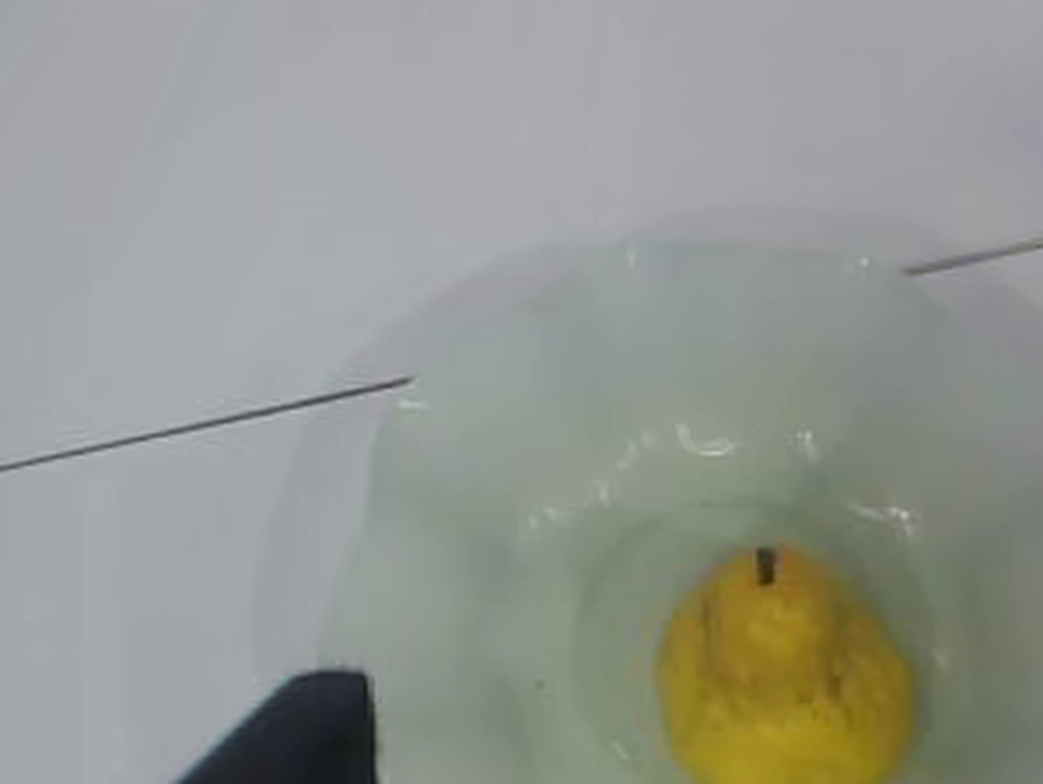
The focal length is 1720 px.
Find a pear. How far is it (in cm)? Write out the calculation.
Pixel: (789, 684)
Edges: (697, 781), (868, 610)
Span in the image = sqrt((868 - 697)**2 + (781 - 610)**2) = 242 px
Actual span ~ 6.4 cm
Distance = focal length * actual span / span in the image = 1720 * 6.4 / 242 = 45.5 cm
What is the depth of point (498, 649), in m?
0.50
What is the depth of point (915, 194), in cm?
57.9
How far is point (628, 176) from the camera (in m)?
0.58
